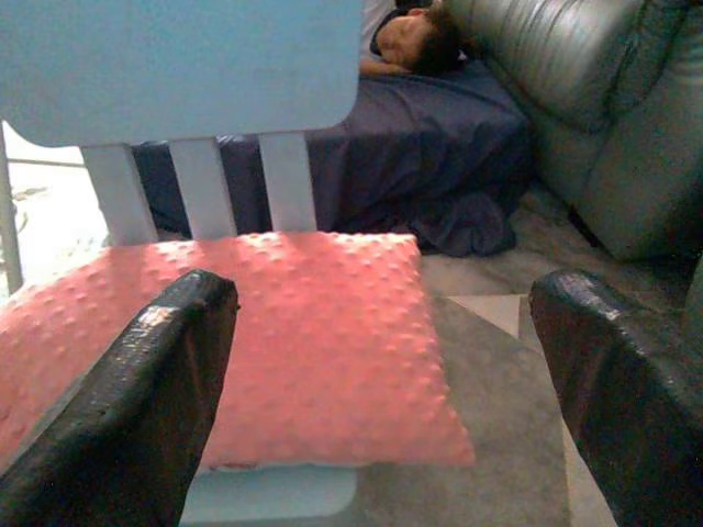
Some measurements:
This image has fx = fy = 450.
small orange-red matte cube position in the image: Not in view.
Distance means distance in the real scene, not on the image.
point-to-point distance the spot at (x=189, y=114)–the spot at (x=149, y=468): 0.395 meters.
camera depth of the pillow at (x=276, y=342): 0.360 meters.
